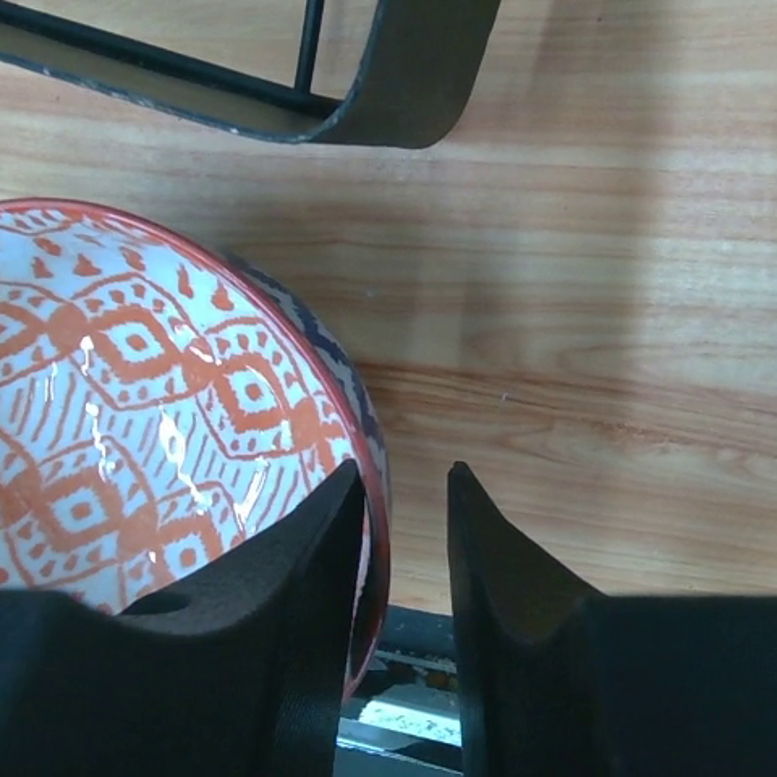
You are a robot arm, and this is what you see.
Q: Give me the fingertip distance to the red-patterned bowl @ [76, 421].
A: 8.5 centimeters
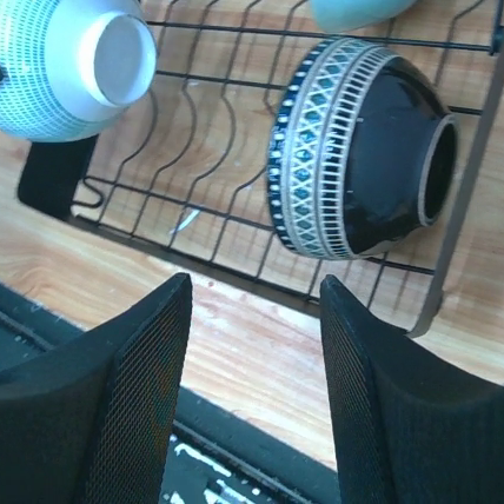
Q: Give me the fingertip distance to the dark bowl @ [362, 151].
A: 8.5 centimeters
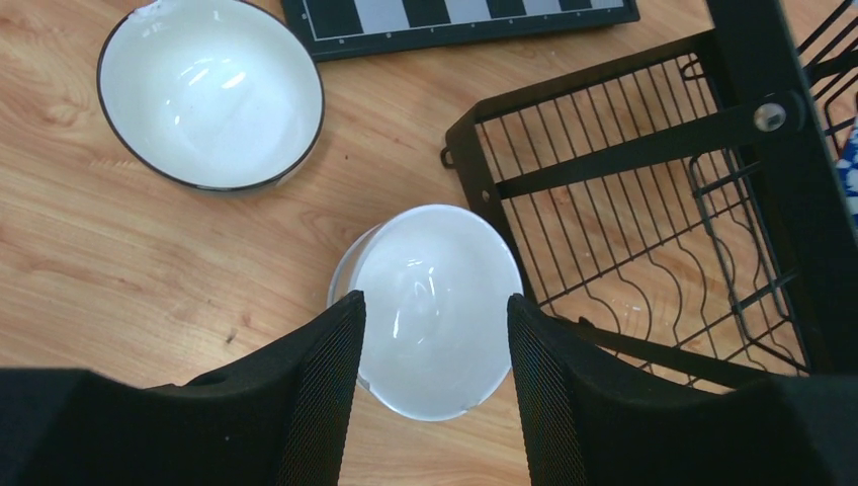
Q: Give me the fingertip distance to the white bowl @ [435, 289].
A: 15.1 centimeters
